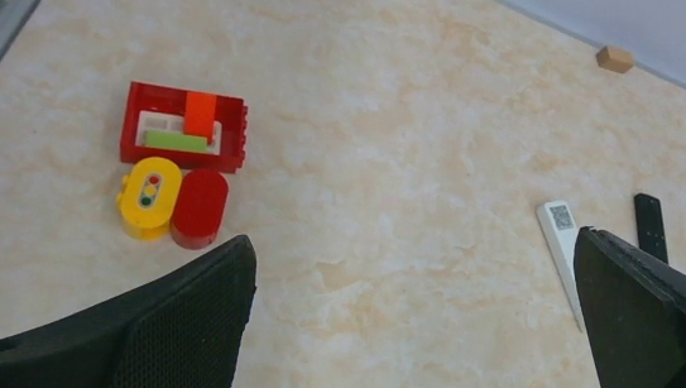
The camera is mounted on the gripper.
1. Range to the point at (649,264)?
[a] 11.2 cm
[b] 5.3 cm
a
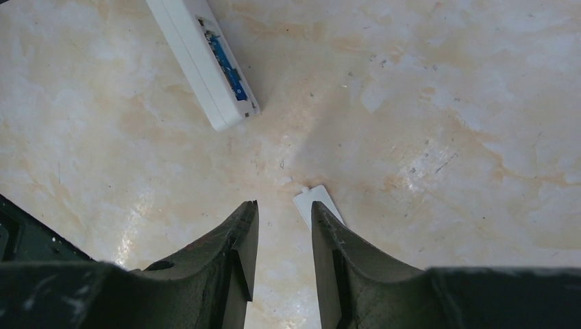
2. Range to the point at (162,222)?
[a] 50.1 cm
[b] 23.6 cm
b
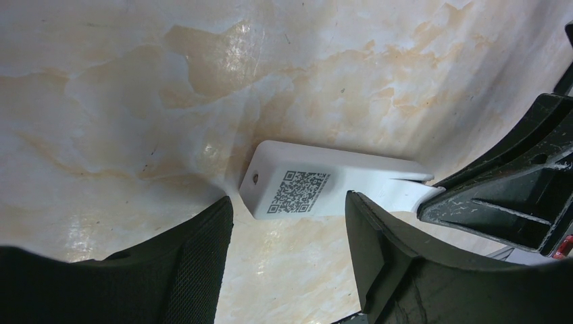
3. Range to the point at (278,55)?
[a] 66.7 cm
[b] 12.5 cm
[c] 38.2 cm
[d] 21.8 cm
b
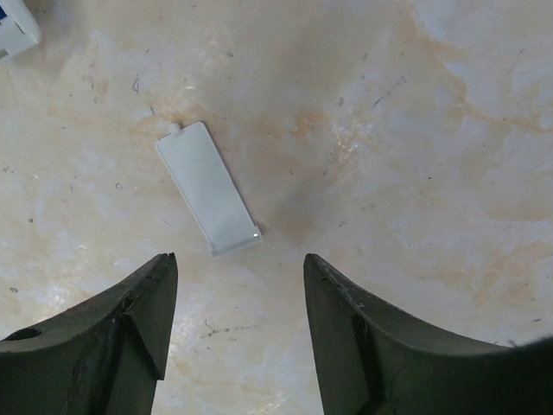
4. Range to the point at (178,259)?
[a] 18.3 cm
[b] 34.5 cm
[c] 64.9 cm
a
